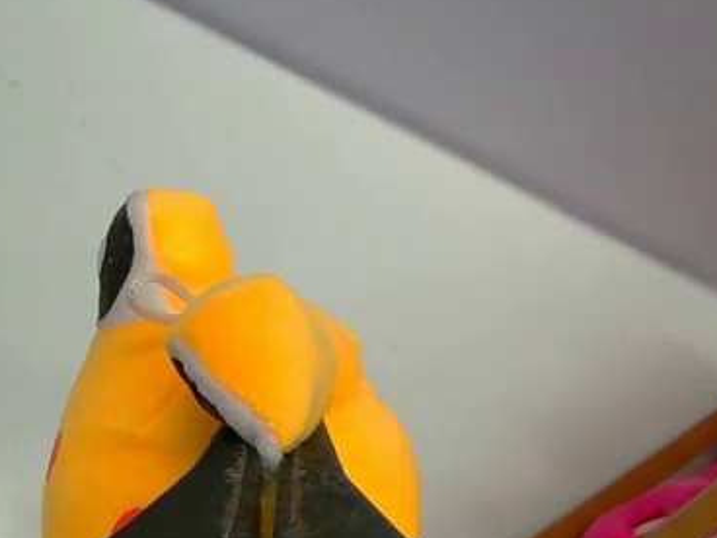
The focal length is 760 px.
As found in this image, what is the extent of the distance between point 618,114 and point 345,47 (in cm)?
22.7

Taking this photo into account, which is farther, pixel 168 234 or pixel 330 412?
pixel 168 234

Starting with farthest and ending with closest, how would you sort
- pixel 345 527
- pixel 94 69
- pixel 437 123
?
1. pixel 437 123
2. pixel 94 69
3. pixel 345 527

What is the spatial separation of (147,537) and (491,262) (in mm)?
608

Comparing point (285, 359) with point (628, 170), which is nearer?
point (285, 359)

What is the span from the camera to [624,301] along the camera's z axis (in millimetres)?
727

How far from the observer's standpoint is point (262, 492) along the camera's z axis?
0.098m

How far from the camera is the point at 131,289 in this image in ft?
0.503

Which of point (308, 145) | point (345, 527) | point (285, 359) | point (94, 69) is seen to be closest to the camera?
point (345, 527)

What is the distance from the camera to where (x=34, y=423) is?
0.447 meters

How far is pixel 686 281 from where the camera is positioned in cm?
78.0

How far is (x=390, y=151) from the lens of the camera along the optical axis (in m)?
0.672

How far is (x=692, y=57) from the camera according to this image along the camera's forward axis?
1.930 feet

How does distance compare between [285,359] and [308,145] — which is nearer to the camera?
[285,359]

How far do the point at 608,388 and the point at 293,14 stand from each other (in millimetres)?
411

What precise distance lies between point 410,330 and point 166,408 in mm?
476

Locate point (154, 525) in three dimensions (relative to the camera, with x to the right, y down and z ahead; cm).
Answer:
(-2.4, 3.0, 8.5)

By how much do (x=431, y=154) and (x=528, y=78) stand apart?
0.106 m

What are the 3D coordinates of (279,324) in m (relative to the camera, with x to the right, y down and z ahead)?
(-0.013, 0.009, 0.127)

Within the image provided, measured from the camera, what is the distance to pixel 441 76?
2.111 ft

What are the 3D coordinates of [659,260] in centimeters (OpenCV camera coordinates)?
(29.6, -0.7, 77.4)

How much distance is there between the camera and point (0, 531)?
413 millimetres

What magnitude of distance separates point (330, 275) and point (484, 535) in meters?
0.226
